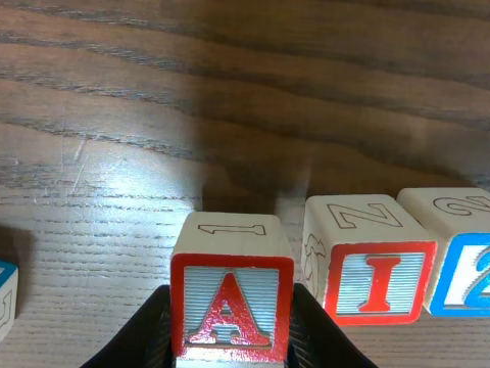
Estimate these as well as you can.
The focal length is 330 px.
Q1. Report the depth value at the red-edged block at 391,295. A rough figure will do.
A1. ~9 centimetres

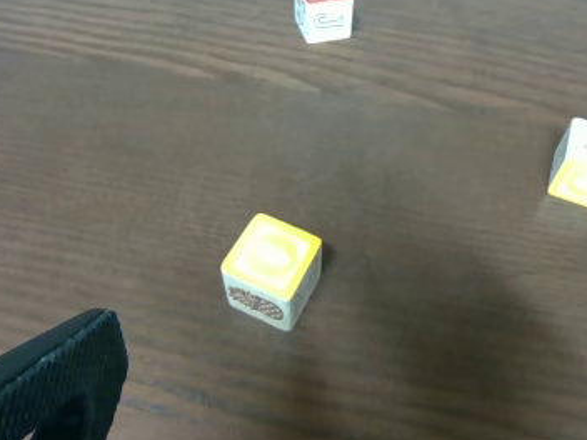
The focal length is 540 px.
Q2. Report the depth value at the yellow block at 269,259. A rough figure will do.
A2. ~21 centimetres

